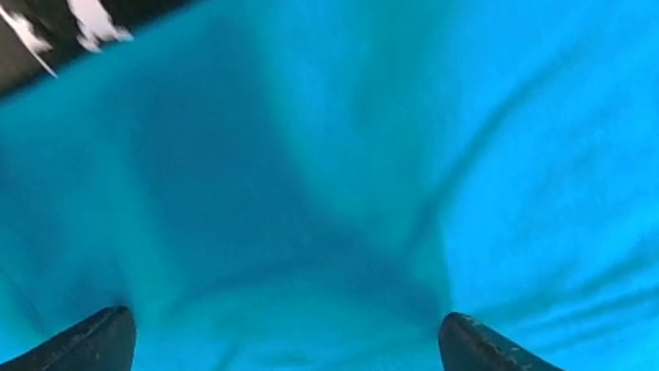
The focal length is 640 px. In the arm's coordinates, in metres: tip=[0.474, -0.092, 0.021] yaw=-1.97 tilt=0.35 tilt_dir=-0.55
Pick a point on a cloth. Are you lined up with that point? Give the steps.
Cloth: pixel (455, 139)
Going straight down, the gripper lands at: (284, 312)
Offset right in the image ~ 0.036 m
Offset up in the image ~ 0.044 m
Image right, in the arm's axes = (cos(yaw), sin(yaw)) = (cos(-1.97), sin(-1.97)) = (-0.389, -0.921)
Image up, in the arm's axes = (-sin(yaw), cos(yaw)) = (0.921, -0.389)
Move = offset right * image right + offset up * image up = 0.036 * (-0.389, -0.921) + 0.044 * (0.921, -0.389) = (0.027, -0.050) m
Target = tip + move = (0.474, -0.092) + (0.027, -0.050) = (0.501, -0.142) m
Distance to move = sqrt(0.027**2 + (-0.050)**2) = 0.057 m
Lined up (within 0.02 m)? 0.057 >= 0.02, so no
